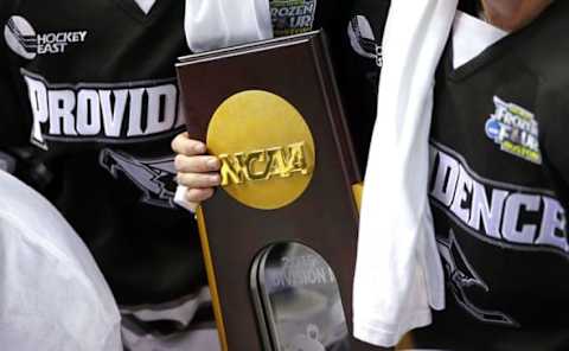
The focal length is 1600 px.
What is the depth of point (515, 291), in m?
1.784
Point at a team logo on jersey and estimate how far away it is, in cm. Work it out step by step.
Pixel: (102, 110)
Opposite edges: (32, 110), (179, 114)
Size in pixels = √((179 − 32)² + (114 − 110)²) = 147 px
Physical size ≈ 19.5 cm
Depth = focal length × physical size ÷ size in pixels = 1600 × 19.5 ÷ 147 = 212.2 cm
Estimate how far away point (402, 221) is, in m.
1.810
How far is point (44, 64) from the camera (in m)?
2.131
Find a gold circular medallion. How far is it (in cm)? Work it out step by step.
Pixel: (262, 150)
Opposite edges: (237, 93), (286, 204)
Size in pixels = √((286 − 237)² + (204 − 93)²) = 121 px
Physical size ≈ 14.7 cm
Depth = focal length × physical size ÷ size in pixels = 1600 × 14.7 ÷ 121 = 194.4 cm
